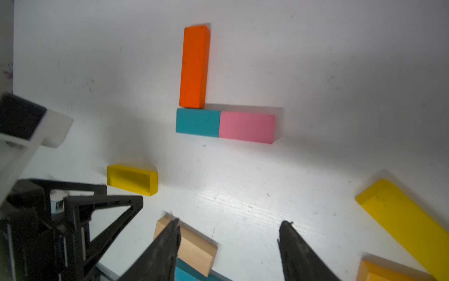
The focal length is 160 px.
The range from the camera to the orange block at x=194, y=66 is 17.9 cm.
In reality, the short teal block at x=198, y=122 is 2.7 cm wide.
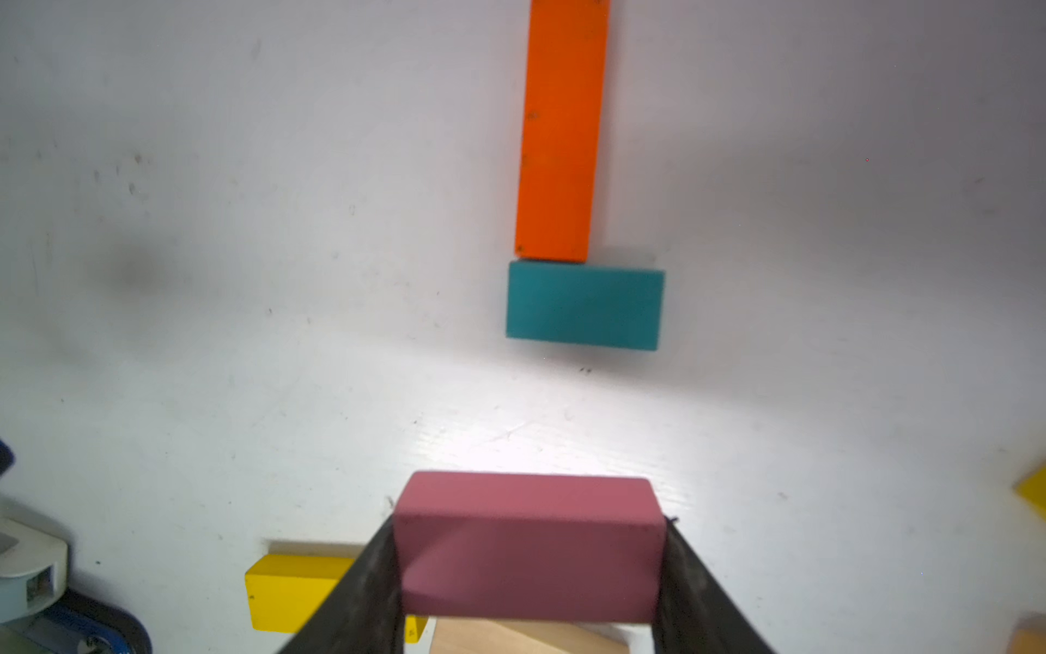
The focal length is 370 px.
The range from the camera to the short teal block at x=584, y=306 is 13.9 cm.
